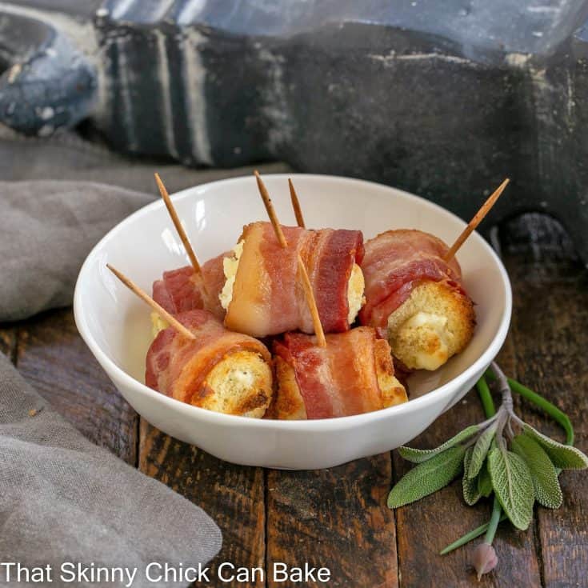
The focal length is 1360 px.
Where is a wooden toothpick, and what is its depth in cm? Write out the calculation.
Pixel: (178, 225)
Opposite edges: (155, 174), (199, 273)
Size in the image = √((199 − 155)² + (273 − 174)²) = 108 px
True size ≈ 4.0 cm
Depth = focal length × true size / size in the image = 1360 × 4.0 / 108 = 50.4 cm
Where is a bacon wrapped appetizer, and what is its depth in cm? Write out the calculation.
Pixel: (279, 285)
Opposite edges: (222, 293), (359, 269)
Size in the image = √((359 − 222)² + (293 − 269)²) = 139 px
True size ≈ 4.8 cm
Depth = focal length × true size / size in the image = 1360 × 4.8 / 139 = 47.0 cm
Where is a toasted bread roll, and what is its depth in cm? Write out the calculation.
Pixel: (210, 367)
Opposite edges: (152, 343), (272, 393)
Size in the image = √((272 − 152)² + (393 − 343)²) = 130 px
True size ≈ 4.4 cm
Depth = focal length × true size / size in the image = 1360 × 4.4 / 130 = 46.0 cm
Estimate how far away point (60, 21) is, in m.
0.633
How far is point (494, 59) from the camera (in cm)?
54.7
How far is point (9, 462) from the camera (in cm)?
46.1
